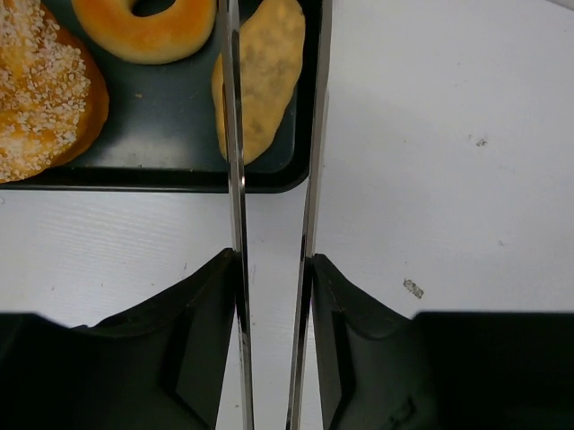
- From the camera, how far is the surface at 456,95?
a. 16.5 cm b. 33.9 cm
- b
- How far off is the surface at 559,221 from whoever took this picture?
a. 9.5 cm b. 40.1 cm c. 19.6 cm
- b
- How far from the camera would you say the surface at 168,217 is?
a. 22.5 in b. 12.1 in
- b
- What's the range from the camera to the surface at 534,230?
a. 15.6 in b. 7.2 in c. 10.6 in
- a
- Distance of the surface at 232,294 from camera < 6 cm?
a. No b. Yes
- a
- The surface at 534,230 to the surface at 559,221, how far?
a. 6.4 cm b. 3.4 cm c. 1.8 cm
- b
